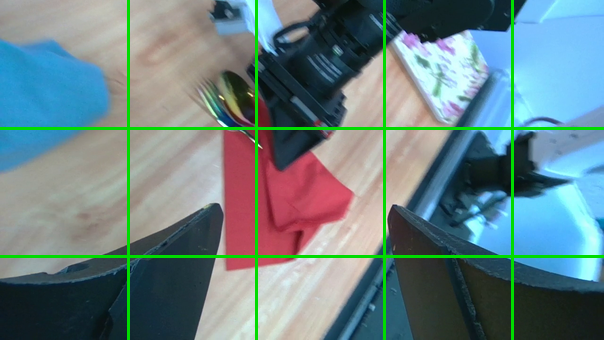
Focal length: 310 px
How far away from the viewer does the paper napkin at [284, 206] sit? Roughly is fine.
36 cm.
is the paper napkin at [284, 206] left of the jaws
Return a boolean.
True
